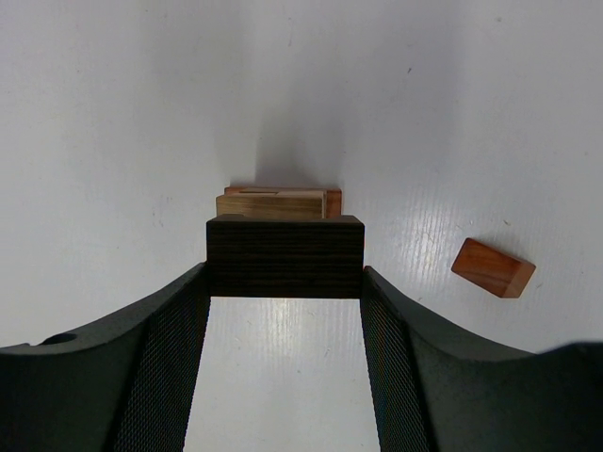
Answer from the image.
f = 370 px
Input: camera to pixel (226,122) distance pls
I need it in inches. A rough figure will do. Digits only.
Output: 11
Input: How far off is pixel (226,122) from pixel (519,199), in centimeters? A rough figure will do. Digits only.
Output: 23
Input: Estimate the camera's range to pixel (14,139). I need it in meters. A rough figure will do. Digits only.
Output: 0.30
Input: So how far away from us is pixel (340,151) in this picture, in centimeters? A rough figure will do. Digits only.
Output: 28
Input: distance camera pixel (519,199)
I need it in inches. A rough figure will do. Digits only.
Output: 11
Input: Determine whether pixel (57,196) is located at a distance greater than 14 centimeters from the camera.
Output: Yes
